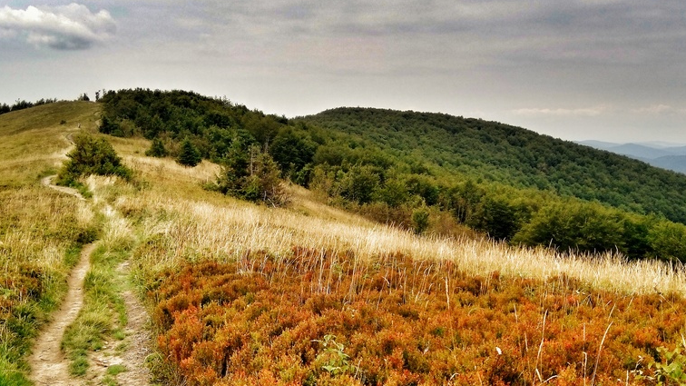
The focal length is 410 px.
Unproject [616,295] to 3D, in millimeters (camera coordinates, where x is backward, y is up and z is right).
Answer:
(-8281, -2058, 5419)

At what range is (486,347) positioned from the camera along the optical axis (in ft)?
18.6

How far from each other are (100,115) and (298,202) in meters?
43.6

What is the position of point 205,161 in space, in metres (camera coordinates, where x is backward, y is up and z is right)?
(-56.77, 4.42, -19.62)

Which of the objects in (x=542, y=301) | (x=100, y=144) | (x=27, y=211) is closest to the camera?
(x=542, y=301)

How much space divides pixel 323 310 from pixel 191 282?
3.79m

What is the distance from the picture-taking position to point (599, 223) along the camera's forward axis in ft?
180

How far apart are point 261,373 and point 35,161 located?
3785 cm

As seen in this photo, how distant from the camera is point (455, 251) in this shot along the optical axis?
1320cm

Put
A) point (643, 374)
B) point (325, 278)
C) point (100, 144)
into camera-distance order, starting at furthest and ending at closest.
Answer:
point (100, 144) → point (325, 278) → point (643, 374)

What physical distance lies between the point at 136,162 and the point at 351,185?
35.7 meters

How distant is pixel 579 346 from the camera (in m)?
5.66

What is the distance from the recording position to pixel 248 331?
6.72 m

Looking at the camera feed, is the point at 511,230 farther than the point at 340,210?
Yes

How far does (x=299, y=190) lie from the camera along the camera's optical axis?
6219 centimetres

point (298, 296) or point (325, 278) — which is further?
point (325, 278)

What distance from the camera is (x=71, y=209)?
707 inches

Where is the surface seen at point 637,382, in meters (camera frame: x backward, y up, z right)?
(-4.70, -2.16, 3.33)

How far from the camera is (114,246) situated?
1396 centimetres

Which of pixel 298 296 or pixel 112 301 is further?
pixel 112 301

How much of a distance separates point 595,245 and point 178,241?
56845 mm

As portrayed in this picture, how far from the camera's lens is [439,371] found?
5.18m

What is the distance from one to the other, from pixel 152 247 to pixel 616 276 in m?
12.9
